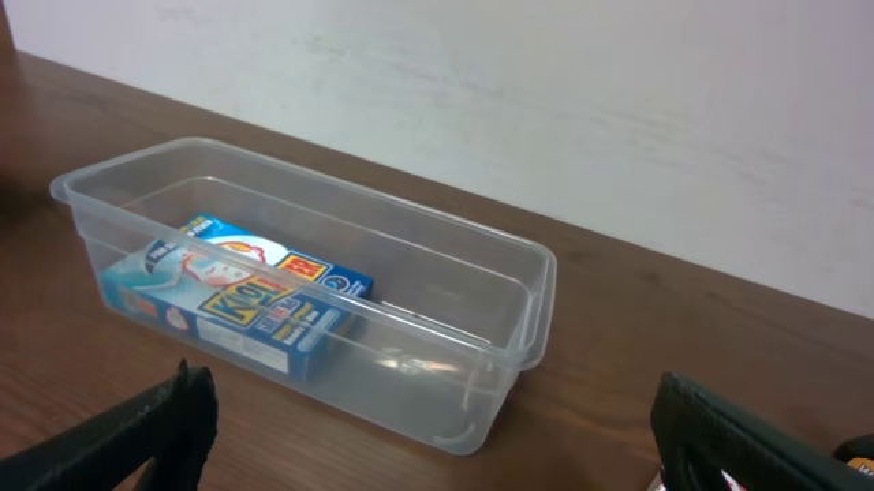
How much more must the gripper move forward for its fingers to be level with the blue box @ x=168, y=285?
(a) 18 cm
(b) 39 cm
(c) 9 cm
(d) 4 cm
Answer: (a)
How much more must the gripper move forward for its fingers to be level with the container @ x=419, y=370?
(a) 25 cm
(b) 6 cm
(c) 3 cm
(d) 12 cm
Answer: (d)
In which lateral direction, left or right, does the blue box sit relative to the gripper?
(a) right
(b) left
Answer: (b)
